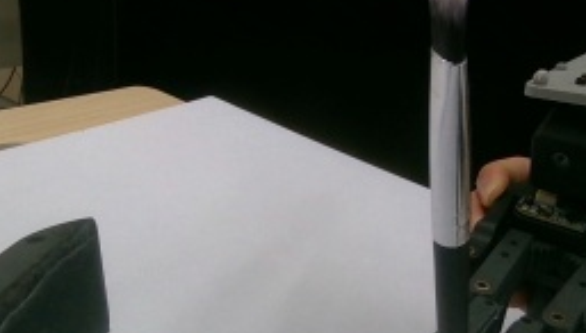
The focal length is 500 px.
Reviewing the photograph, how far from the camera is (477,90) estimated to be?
1.05m

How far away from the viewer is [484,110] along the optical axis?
3.470ft

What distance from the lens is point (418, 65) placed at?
109.6 centimetres

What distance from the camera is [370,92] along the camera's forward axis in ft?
3.80

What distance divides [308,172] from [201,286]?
216mm

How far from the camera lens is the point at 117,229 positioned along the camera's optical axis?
1.064 ft

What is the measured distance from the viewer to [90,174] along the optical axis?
375mm

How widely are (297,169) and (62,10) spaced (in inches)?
41.33

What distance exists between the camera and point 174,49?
1.38 meters

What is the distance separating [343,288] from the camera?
1.093 ft

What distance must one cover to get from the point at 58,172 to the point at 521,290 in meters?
0.32

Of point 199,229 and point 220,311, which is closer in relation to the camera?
point 220,311

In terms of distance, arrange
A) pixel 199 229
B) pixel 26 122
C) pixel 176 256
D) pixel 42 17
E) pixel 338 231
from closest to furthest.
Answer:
pixel 176 256, pixel 199 229, pixel 338 231, pixel 26 122, pixel 42 17

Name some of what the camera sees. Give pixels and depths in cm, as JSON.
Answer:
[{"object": "makeup brush", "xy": [445, 261], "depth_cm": 10.3}]

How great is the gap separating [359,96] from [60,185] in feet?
2.95

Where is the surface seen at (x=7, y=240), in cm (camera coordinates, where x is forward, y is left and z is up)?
(28.5, 16.7, -4.3)

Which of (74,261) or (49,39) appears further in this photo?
(49,39)

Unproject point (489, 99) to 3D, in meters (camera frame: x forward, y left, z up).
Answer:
(1.049, -0.414, 0.141)
